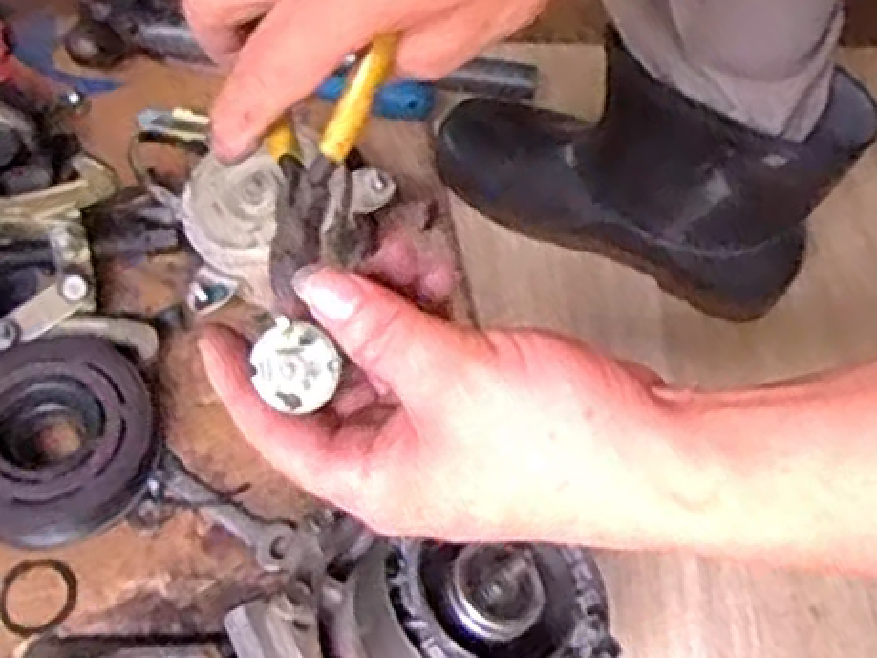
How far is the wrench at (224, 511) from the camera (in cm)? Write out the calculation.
Opposite edges: (152, 473), (297, 561)
True size across the line of sight ≈ 9.1 cm
Size in the image = √((297 - 152)² + (561 - 473)²) = 170 px
Focal length ≈ 1100 px
Distance = focal length · true size / size in the image = 1100 · 9.1 / 170 = 58.9 cm
